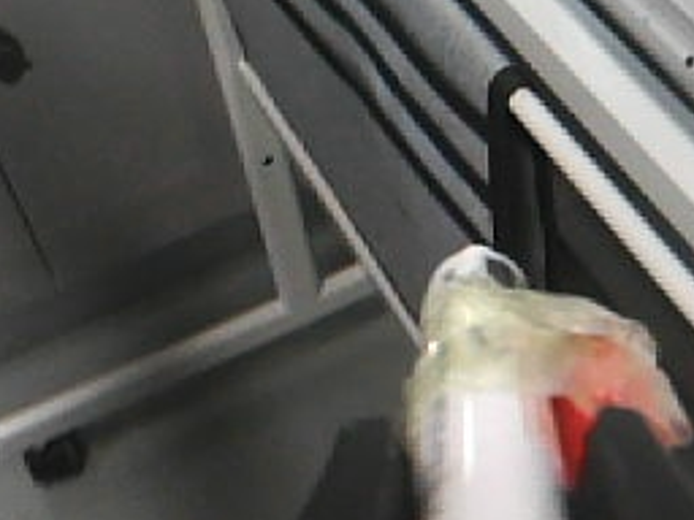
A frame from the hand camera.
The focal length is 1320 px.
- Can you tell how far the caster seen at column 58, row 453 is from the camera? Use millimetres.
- roughly 1334 millimetres
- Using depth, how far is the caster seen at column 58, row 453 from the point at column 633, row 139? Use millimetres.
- roughly 1045 millimetres
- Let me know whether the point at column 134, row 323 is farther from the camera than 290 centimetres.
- no
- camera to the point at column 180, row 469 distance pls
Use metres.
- roughly 1.32 metres
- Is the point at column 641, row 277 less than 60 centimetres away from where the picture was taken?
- yes
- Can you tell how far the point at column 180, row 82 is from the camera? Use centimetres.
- roughly 121 centimetres
